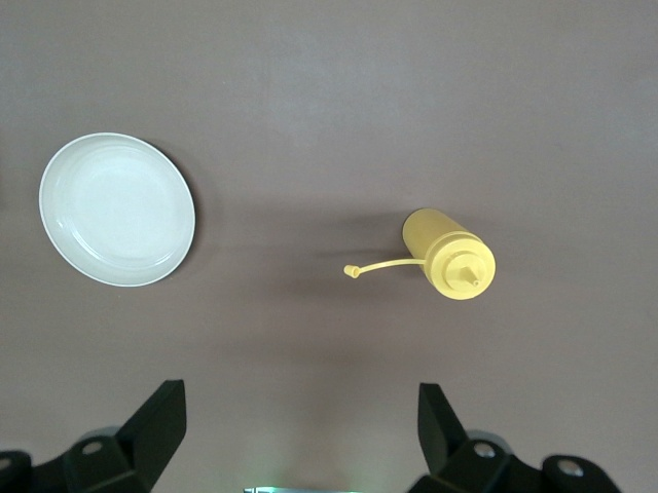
Input: is point 166,64 more distant from the lens than point 372,388
Output: No.
Input: Please report the distance between the lens and point 227,313. [meters] Use a full sentence.
Output: Point 227,313 has a depth from the camera of 0.565 m.
Input: Tell me the distance from the viewpoint to point 540,184. [meters] Use a full sentence.
Output: Point 540,184 lies at roughly 0.511 m from the camera.
Input: Given 0.28 m, is point 322,172 nearer the camera than that?
Output: No.
Input: For this image, determine the depth of point 71,199. [meters] Use a full sentence.
Output: The distance between the camera and point 71,199 comes out to 0.519 m.
Input: What's the depth to point 379,357, in meters? Use a full sentence.
Output: Along the camera's viewing axis, point 379,357 is 0.580 m out.
